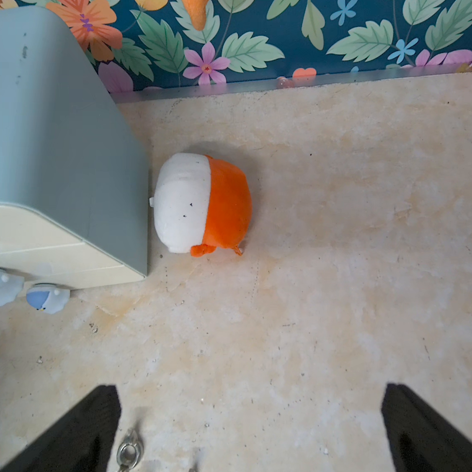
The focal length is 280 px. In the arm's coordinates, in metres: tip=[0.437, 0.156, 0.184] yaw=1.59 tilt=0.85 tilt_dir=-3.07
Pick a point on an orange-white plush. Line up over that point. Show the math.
Orange-white plush: at (201, 203)
Going straight down, the gripper lands at: (252, 379)
Gap right in the image ≈ -0.040 m
Gap up in the image ≈ 0.132 m
Image right, in the arm's axes = (cos(yaw), sin(yaw)) = (cos(1.59), sin(1.59)) = (-0.019, 1.000)
Image up, in the arm's axes = (-sin(yaw), cos(yaw)) = (-1.000, -0.019)
Move = gap right × image right + gap up × image up = -0.040 × (-0.019, 1.000) + 0.132 × (-1.000, -0.019) = (-0.131, -0.043) m
Goal = tip + move = (0.437, 0.156) + (-0.131, -0.043) = (0.306, 0.113) m
Distance to move = √((-0.131)² + (-0.043)²) = 0.138 m
Already lined up (within 0.02 m)? 0.138 ≥ 0.02, so no
